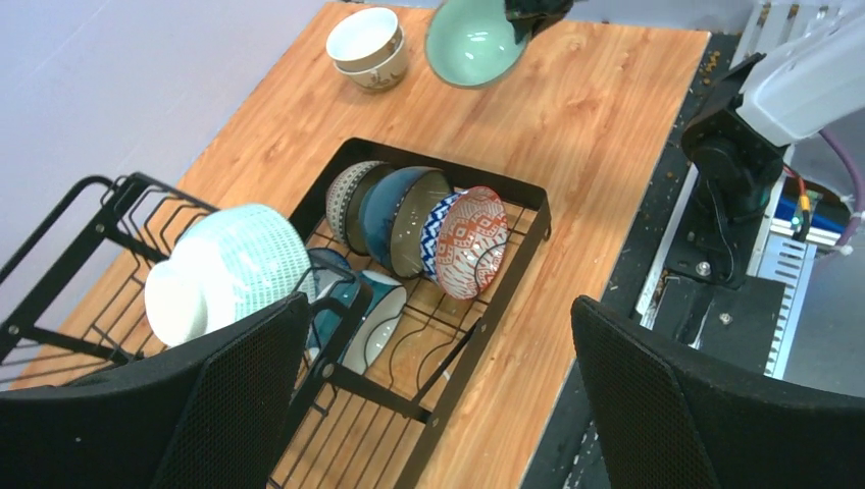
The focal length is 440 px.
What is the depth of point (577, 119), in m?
0.571
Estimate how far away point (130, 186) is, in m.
0.367
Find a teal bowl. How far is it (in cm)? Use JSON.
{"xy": [475, 51], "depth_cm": 50.2}
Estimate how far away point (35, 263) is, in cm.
62.2
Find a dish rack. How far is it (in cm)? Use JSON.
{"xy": [367, 420], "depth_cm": 46.4}
